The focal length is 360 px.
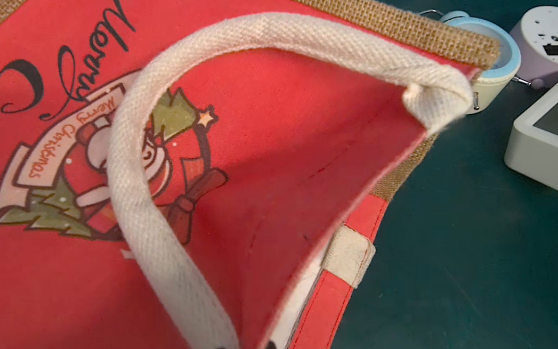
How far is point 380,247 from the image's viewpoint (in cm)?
33.1

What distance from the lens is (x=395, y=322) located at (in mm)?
310

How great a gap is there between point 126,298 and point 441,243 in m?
0.285

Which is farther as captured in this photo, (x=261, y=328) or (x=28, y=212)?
(x=28, y=212)

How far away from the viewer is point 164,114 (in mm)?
161

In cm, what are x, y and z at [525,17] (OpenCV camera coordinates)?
(26.7, -16.3, 41.5)

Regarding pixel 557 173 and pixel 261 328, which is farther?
pixel 557 173

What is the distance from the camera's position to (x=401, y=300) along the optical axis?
0.317m

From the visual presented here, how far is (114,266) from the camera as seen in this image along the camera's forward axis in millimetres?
142

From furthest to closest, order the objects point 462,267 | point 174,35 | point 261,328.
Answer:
1. point 462,267
2. point 174,35
3. point 261,328

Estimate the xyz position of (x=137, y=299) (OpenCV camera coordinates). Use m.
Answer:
(-0.055, 0.045, 0.136)

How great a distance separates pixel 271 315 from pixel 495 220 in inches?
12.82

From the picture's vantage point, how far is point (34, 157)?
0.520 ft

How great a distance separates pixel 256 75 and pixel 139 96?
0.178ft

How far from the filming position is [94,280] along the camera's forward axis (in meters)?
0.139

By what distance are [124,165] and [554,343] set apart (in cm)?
35.7

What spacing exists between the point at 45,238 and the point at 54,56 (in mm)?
98

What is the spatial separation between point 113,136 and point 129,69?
4.6 centimetres

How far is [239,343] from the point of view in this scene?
9.7cm

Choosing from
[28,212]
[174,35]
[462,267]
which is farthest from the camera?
[462,267]

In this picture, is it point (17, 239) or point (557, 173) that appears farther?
point (557, 173)

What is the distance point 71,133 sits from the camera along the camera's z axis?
6.45 inches

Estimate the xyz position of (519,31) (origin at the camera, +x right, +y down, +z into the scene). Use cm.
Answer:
(25.6, -14.6, 40.9)
